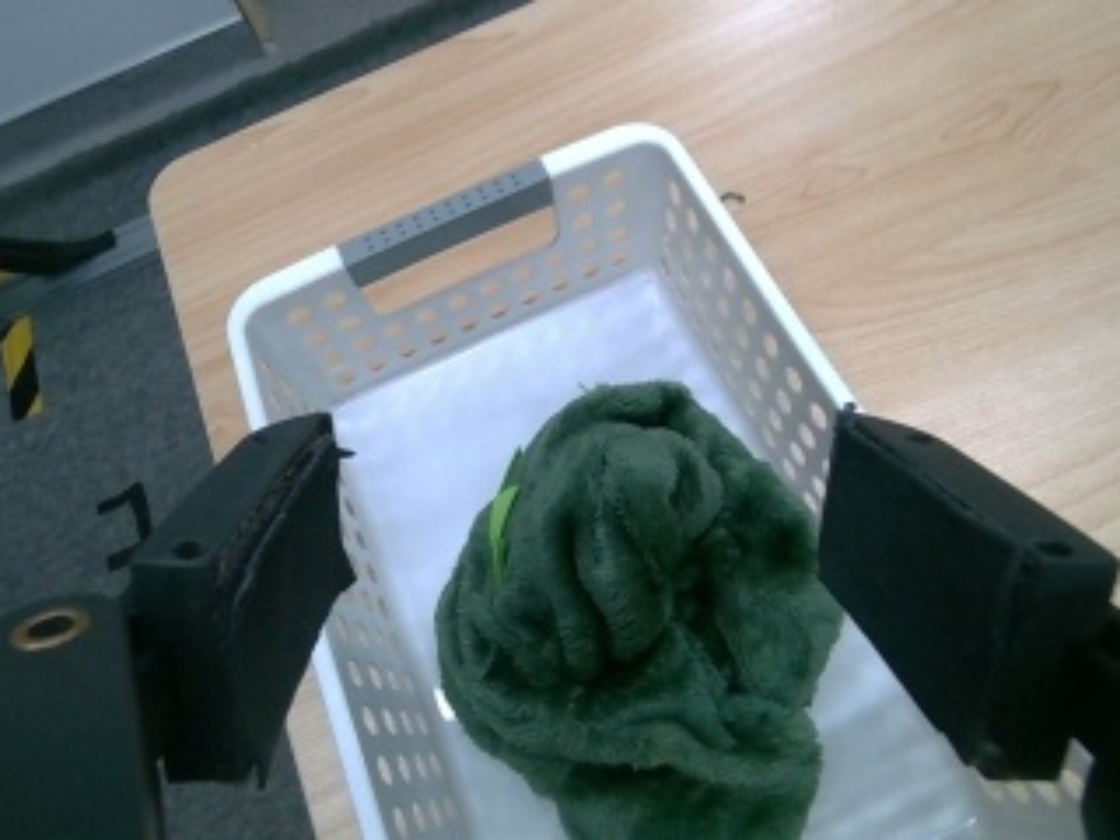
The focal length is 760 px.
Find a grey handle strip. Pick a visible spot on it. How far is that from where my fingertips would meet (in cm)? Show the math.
Where the fingertips would meet: pixel (569, 470), depth: about 11.4 cm
Grey handle strip: pixel (502, 201), depth: about 27.0 cm
Forward = object depth - fingertip depth = 27.0 - 11.4 = 15.6 cm
Right of the fingertips: about -1.0 cm
Down from the fingertips: about -8.5 cm
Straight-line distance = sqrt(forward^2 + right^2 + down^2) = sqrt(15.6^2 + (-1.0)^2 + (-8.5)^2) = 17.8 cm
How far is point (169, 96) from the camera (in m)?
1.25
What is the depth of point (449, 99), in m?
0.39
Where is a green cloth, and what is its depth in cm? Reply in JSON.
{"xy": [642, 614], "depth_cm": 19.1}
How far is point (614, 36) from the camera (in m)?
0.39
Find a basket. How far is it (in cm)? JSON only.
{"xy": [635, 302], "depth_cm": 32.4}
